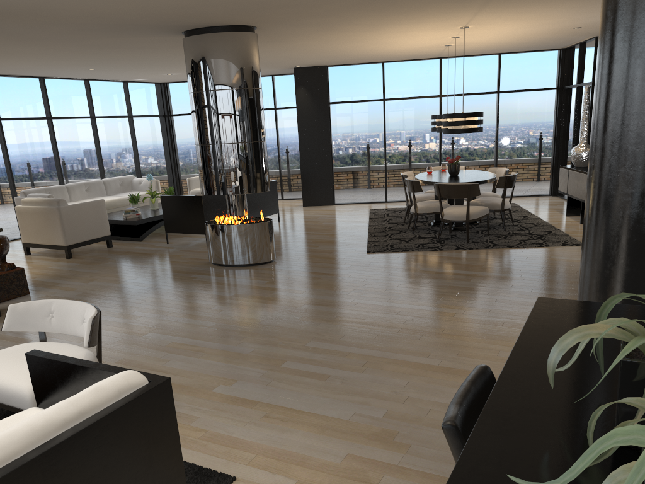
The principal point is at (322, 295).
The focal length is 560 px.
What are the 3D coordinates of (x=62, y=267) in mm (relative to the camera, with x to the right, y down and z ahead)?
(-3496, -374, 7481)

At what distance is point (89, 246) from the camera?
28.9 ft

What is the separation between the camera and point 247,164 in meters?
6.57

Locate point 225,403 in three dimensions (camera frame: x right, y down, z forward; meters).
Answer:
(-0.61, 0.68, 3.50)

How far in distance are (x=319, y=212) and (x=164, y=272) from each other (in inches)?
183

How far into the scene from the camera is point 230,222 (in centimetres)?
692

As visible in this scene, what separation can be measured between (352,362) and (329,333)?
0.62m

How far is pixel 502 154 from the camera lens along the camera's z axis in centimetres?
1110

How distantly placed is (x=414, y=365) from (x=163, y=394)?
216 cm

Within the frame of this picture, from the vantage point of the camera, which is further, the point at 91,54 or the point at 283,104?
the point at 283,104

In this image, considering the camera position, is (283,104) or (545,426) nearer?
(545,426)

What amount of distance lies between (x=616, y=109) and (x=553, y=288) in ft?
10.6

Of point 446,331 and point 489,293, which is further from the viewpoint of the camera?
point 489,293

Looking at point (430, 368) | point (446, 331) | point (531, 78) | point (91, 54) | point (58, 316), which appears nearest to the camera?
point (58, 316)

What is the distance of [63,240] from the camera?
7.90 m

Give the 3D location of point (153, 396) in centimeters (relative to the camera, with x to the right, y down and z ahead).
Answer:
(-62, 37, 205)

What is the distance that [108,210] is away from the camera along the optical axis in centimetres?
1039

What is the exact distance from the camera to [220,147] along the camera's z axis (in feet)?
21.4

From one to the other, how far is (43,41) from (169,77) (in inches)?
204

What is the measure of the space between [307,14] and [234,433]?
179 inches

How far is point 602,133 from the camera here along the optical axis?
245cm

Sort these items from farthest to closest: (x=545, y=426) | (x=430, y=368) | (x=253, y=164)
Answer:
1. (x=253, y=164)
2. (x=430, y=368)
3. (x=545, y=426)

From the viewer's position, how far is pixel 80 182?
10567 mm
